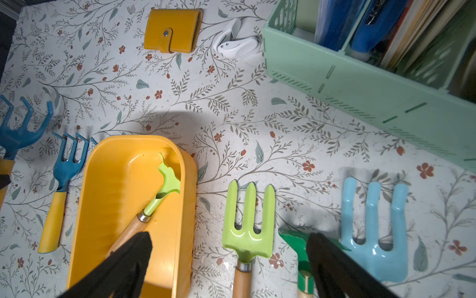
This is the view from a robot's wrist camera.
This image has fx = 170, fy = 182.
the hand rake @ column 168, row 177 lateral position vs fingertips: 11 centimetres to the left
fingertips to the hand rake @ column 168, row 177 along approach axis: 16 centimetres
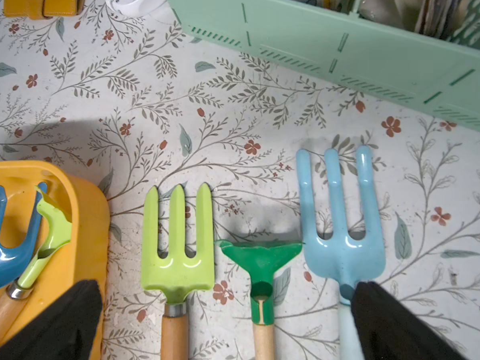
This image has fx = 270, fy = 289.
the lime fork @ column 176, row 259 lateral position vs fingertips: 5 centimetres to the left
fingertips to the lime fork @ column 176, row 259 along approach axis: 12 centimetres
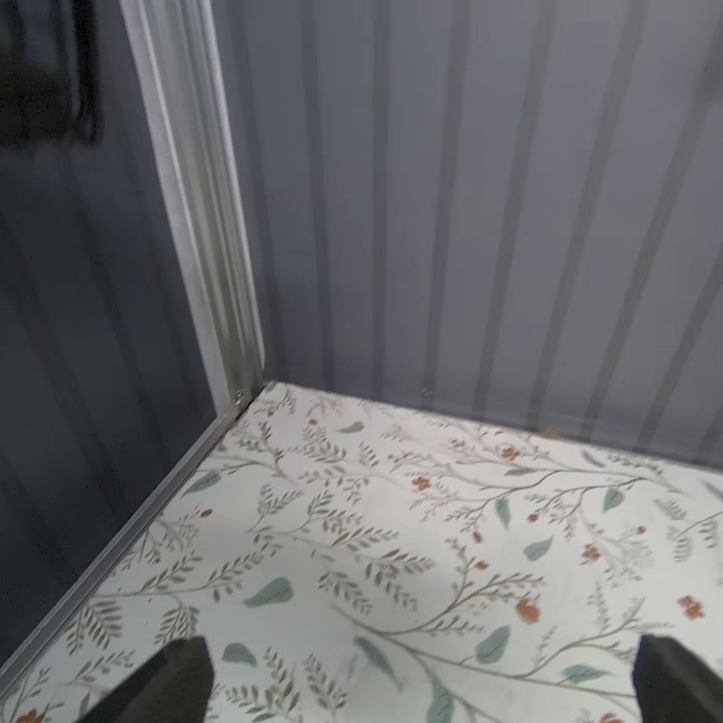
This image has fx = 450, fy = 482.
the corner rail @ column 203, row 244 lateral position vs fingertips: 19 centimetres to the left
fingertips to the corner rail @ column 203, row 244 along approach axis: 37 centimetres
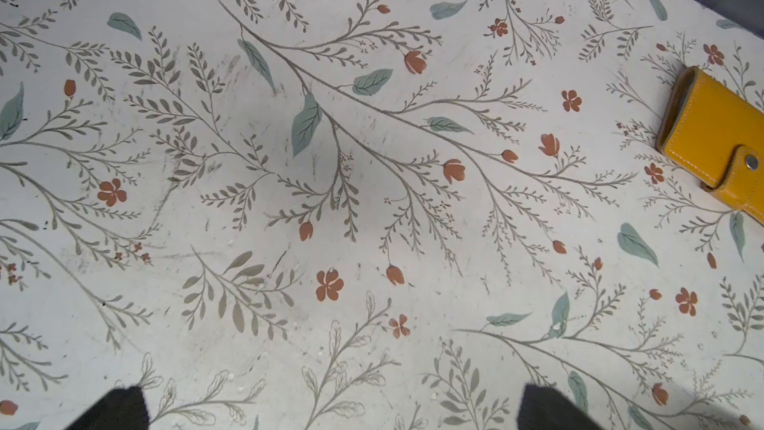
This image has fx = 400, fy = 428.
the yellow wallet @ column 738, row 152 lateral position vs fingertips: 28 centimetres to the right
fingertips to the yellow wallet @ column 738, row 152 along approach axis: 19 centimetres
